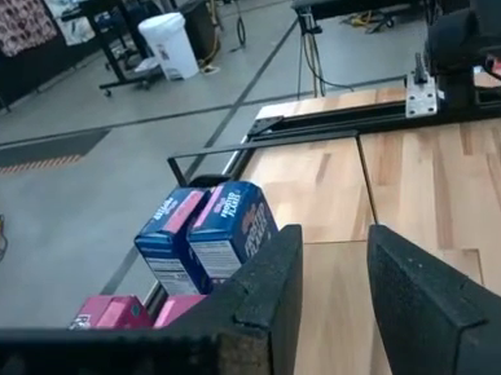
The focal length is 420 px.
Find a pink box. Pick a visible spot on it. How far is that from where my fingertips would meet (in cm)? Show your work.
Where the fingertips would meet: at (336, 242), depth ~ 11.0 cm
Pink box: at (108, 312), depth ~ 28.3 cm
Forward = object depth - fingertip depth = 28.3 - 11.0 = 17.3 cm
Right of the fingertips ~ -13.9 cm
Down from the fingertips ~ 7.8 cm
Total distance = sqrt(forward**2 + right**2 + down**2) = sqrt(17.3**2 + (-13.9)**2 + 7.8**2) = 23.5 cm
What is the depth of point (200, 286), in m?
0.368
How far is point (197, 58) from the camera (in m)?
4.567
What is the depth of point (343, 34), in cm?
418.1
